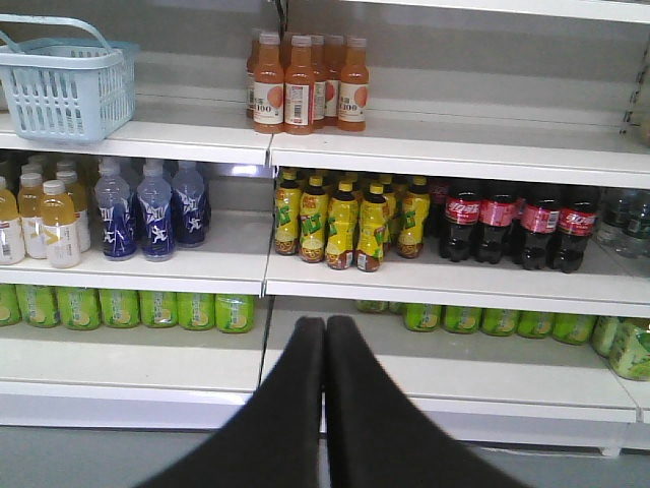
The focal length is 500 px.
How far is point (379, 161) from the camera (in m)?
0.978
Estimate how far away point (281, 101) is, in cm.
105.2
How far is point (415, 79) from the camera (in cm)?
125.6
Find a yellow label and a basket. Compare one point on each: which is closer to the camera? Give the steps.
Yellow label: pixel (373, 212), depth ≈ 109.2 cm
Basket: pixel (68, 86), depth ≈ 85.5 cm
Comparison: 85.5 < 109.2
Answer: basket
